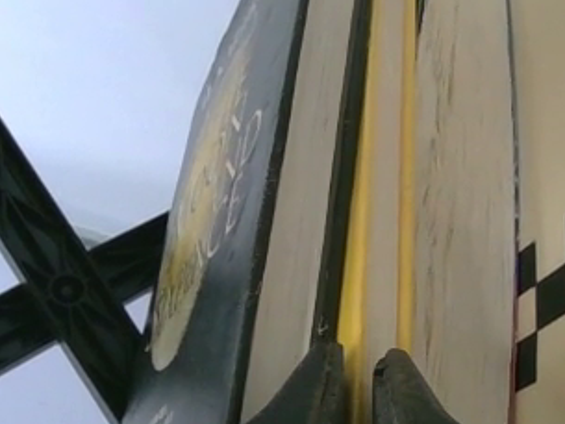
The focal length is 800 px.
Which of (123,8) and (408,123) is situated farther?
(123,8)

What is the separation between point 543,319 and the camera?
0.171m

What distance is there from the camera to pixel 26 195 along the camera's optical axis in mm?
323

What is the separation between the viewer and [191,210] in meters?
0.256

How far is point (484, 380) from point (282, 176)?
0.063 metres

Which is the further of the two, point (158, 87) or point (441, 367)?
point (158, 87)

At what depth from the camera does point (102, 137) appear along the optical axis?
0.681m

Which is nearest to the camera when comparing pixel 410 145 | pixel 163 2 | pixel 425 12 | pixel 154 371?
pixel 410 145

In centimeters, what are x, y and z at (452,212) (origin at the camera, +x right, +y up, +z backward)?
(4.1, 0.0, -18.8)

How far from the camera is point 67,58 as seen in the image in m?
0.607

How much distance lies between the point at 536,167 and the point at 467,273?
0.034 m

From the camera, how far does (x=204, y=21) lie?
1.815 ft

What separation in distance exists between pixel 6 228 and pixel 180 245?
0.296ft

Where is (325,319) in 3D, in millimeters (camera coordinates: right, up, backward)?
(9, -22, -160)

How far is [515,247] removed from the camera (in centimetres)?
19.2

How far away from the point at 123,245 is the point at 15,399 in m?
0.453

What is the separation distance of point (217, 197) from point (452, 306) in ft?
0.245

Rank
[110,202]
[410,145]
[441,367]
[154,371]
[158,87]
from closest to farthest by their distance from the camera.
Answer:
[441,367]
[410,145]
[154,371]
[158,87]
[110,202]

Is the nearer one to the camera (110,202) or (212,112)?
(212,112)

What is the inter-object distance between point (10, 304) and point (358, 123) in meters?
0.180

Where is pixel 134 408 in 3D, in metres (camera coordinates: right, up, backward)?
(-0.047, -0.063, -0.260)

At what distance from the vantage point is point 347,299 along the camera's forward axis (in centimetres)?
16.2

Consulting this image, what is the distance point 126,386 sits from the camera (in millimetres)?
288
